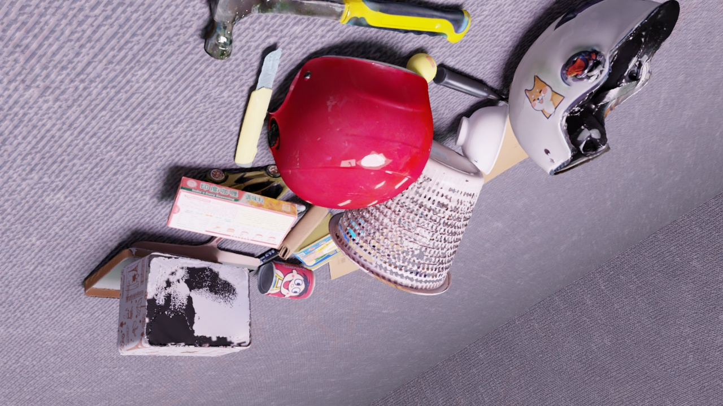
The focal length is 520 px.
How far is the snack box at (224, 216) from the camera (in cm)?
69.7
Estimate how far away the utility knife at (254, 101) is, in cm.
64.3
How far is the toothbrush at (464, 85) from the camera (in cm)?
80.0
